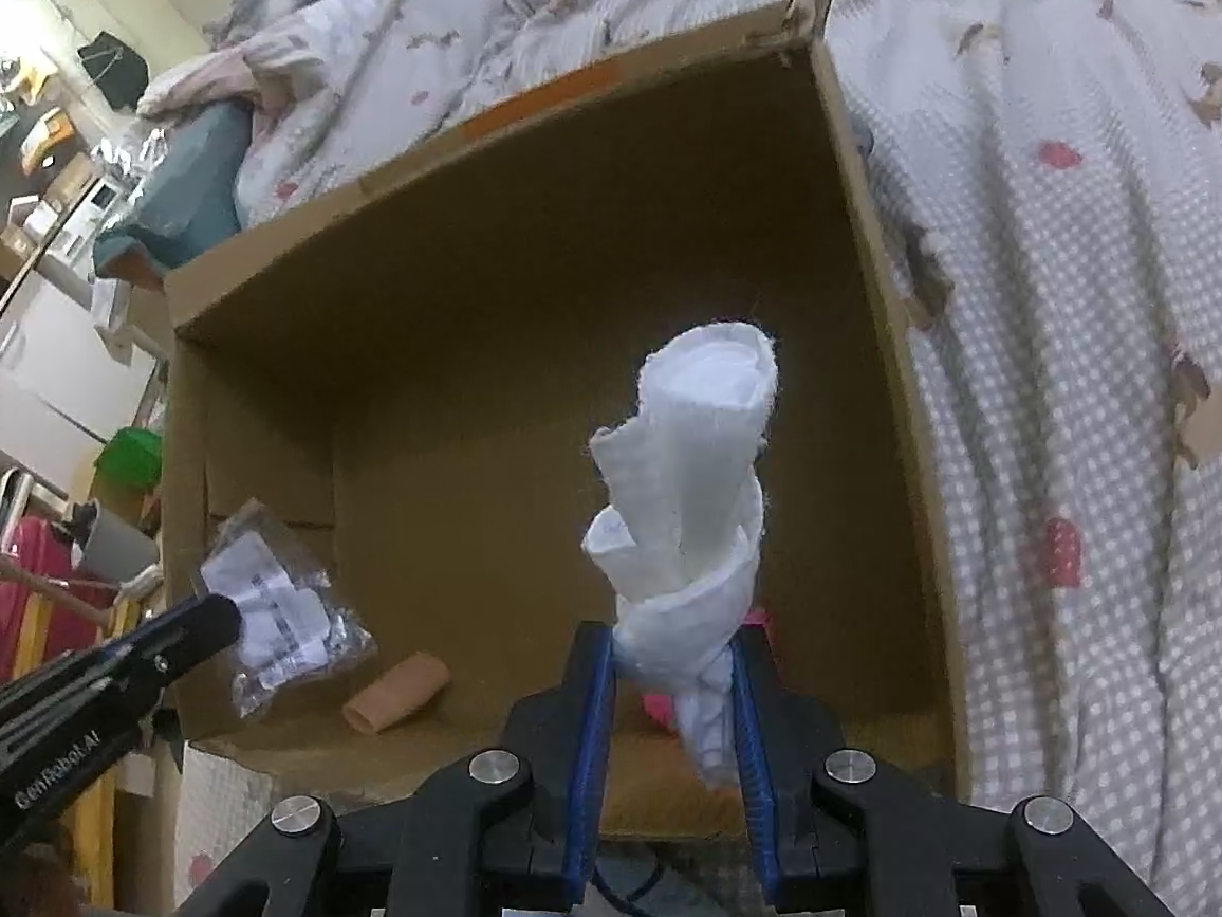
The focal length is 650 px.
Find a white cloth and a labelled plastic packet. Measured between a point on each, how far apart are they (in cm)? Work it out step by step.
White cloth: pixel (676, 538), depth ≈ 10.4 cm
Labelled plastic packet: pixel (299, 624), depth ≈ 20.5 cm
Difference in the image plane ≈ 14.3 cm
Depth difference = 20.5 − 10.4 = 10.1 cm
Distance = √(difference in the image plane² + depth difference²) = √(14.3² + 10.1²) = 17.5 cm
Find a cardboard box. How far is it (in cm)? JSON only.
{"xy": [400, 362], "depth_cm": 30.2}
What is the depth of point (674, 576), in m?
0.108
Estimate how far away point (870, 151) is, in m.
0.282
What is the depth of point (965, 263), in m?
0.247
